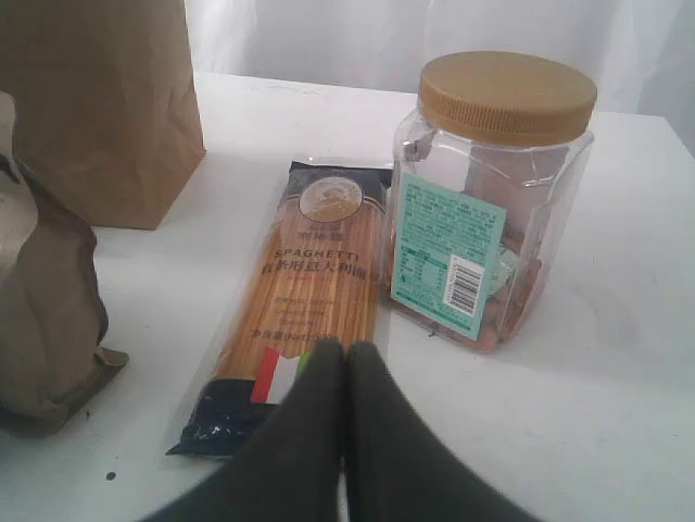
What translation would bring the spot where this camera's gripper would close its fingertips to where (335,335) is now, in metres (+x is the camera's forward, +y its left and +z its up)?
(0.200, 0.006, -0.027)

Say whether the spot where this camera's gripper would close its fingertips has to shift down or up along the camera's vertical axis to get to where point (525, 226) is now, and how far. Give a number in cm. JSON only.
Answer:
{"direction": "up", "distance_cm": 3.8}

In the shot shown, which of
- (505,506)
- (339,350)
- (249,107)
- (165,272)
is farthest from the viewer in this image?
(249,107)

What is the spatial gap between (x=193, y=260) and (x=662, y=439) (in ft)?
1.08

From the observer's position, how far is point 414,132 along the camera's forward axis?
0.30m

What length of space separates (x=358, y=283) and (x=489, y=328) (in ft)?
0.29

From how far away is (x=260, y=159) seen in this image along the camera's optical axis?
559 mm

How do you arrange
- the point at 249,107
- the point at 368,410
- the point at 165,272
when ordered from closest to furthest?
the point at 368,410 < the point at 165,272 < the point at 249,107

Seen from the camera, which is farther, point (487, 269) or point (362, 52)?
point (362, 52)

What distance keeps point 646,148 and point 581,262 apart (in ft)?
0.86

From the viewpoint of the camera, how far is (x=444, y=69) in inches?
11.74

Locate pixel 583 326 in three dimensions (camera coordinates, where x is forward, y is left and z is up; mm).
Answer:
(369, -163, -61)

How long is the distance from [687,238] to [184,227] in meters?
0.43

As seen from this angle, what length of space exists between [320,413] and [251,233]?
0.37 metres

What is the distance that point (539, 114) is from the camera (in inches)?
10.22

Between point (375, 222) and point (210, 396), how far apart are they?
0.19m

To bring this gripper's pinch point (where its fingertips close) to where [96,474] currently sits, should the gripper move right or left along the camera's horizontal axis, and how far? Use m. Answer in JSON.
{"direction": "left", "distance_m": 0.125}

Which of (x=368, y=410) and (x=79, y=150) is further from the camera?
(x=79, y=150)

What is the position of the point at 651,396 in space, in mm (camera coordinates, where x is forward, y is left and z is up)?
(323, -182, -95)

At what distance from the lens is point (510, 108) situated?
10.22 inches

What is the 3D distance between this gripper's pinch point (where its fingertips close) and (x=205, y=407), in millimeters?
187

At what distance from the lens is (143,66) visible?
379 millimetres

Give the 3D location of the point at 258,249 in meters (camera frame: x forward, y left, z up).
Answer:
(0.430, 0.070, -0.010)

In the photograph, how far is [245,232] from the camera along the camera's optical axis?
44.9 centimetres

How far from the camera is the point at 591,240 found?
0.45 metres

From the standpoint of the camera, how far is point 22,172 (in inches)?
9.38
